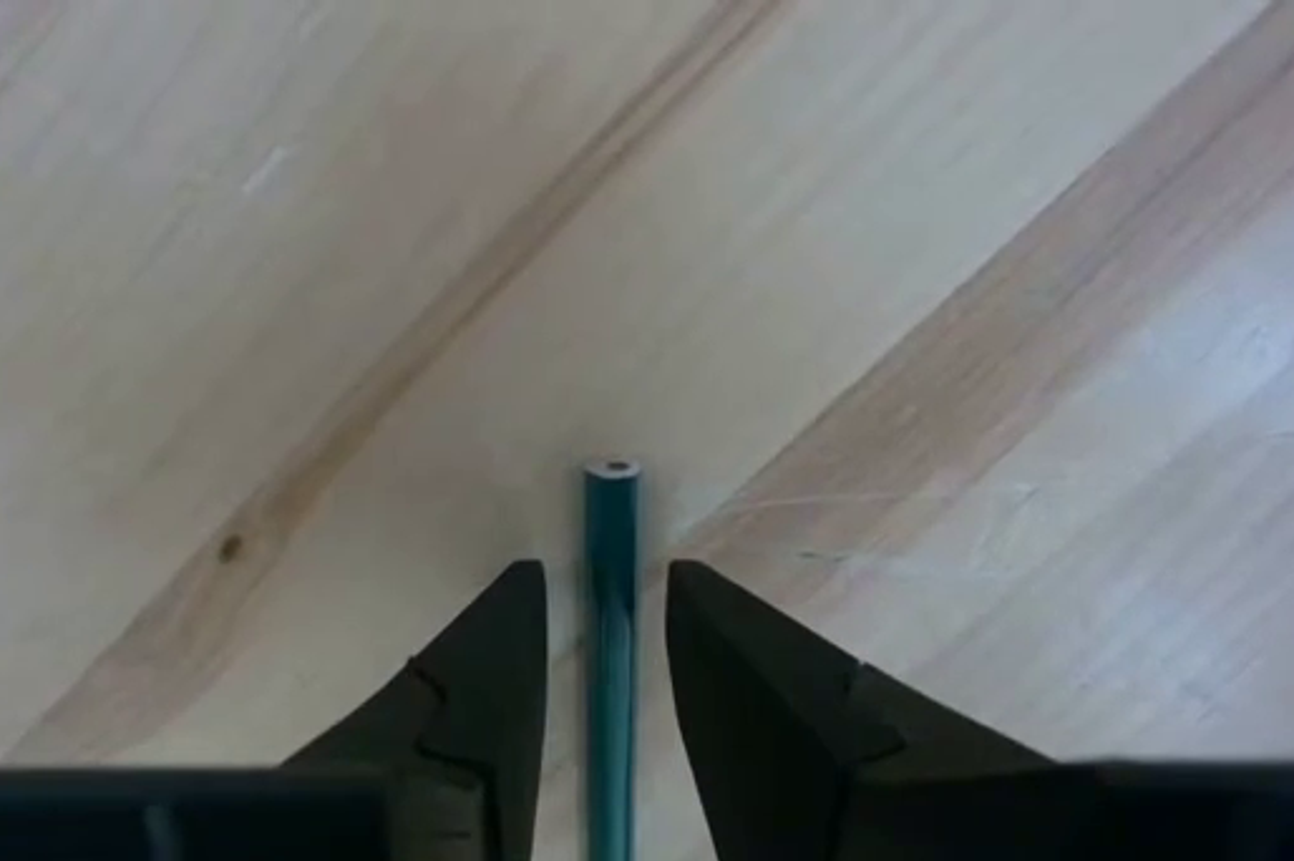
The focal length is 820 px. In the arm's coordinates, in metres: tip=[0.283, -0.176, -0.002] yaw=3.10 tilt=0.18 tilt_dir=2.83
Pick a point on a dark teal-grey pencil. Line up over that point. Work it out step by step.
Dark teal-grey pencil: at (610, 545)
Spot straight below the gripper: (597, 569)
Gap right in the image ≈ 0.002 m
Gap up in the image ≈ 0.003 m
Image right, in the arm's axes = (cos(yaw), sin(yaw)) = (cos(3.10), sin(3.10)) = (-0.999, 0.042)
Image up, in the arm's axes = (-sin(yaw), cos(yaw)) = (-0.042, -0.999)
Move = gap right × image right + gap up × image up = 0.002 × (-0.999, 0.042) + 0.003 × (-0.042, -0.999) = (-0.002, -0.003) m
Goal = tip + move = (0.283, -0.176) + (-0.002, -0.003) = (0.281, -0.179) m
Distance to move = √((-0.002)² + (-0.003)²) = 0.004 m
Lined up before the move (within 0.02 m)? 0.004 < 0.02, so yes
